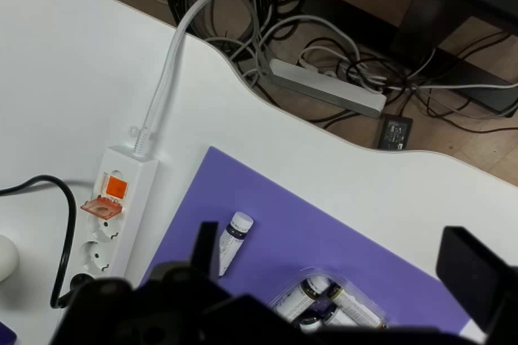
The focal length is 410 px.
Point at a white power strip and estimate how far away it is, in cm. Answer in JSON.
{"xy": [104, 235], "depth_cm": 46.8}
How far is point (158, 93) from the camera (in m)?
0.441
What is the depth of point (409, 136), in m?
1.098
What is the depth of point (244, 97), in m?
0.436
